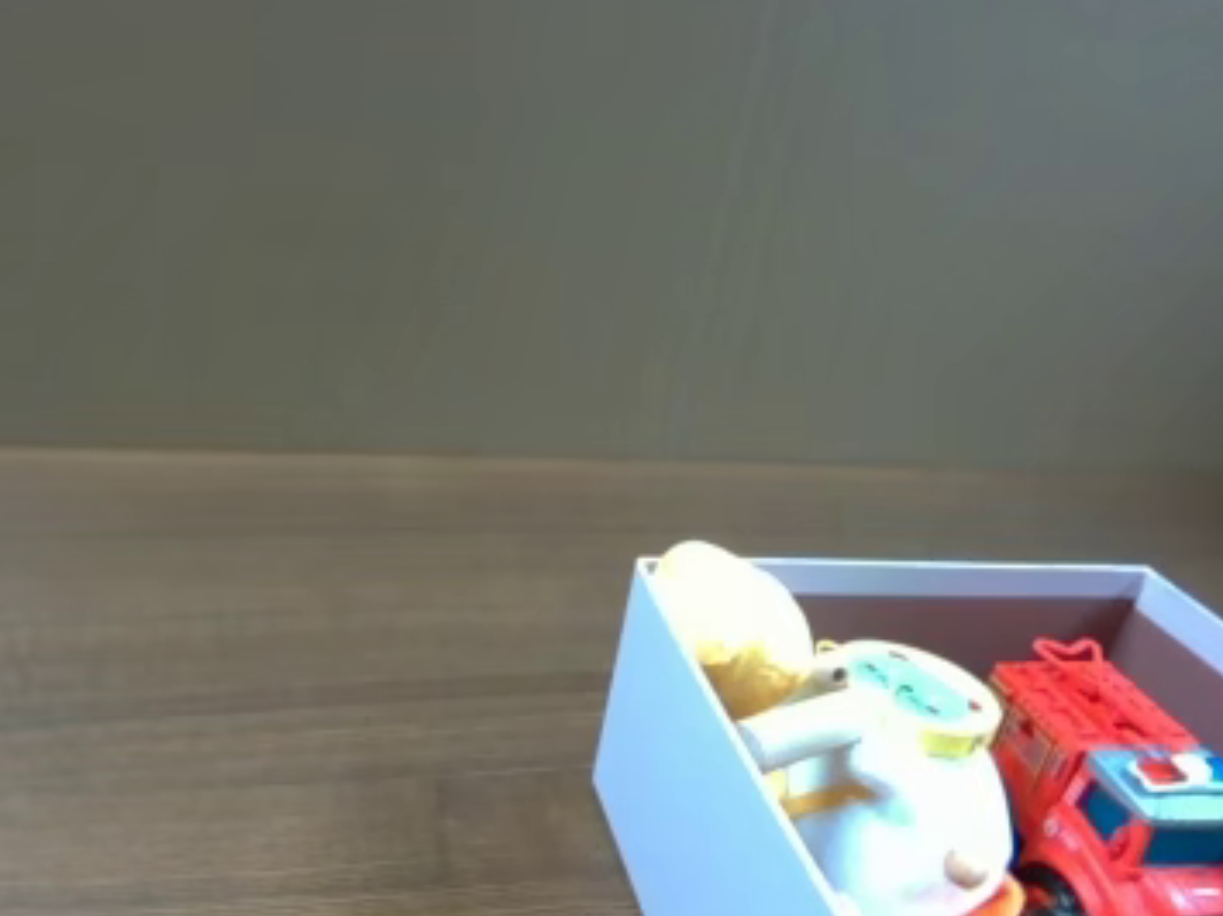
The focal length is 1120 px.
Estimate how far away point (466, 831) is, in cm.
36.5
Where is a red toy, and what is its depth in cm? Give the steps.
Position in the image: (1138, 810)
Endpoints: (1042, 894), (1187, 733)
Apparent size = sqrt((1187 - 1042)**2 + (894 - 733)**2) = 217 px
True size ~ 6.4 cm
Distance = focal length * true size / apparent size = 1120 * 6.4 / 217 = 33.0 cm
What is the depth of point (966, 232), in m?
0.63
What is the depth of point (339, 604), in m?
0.48
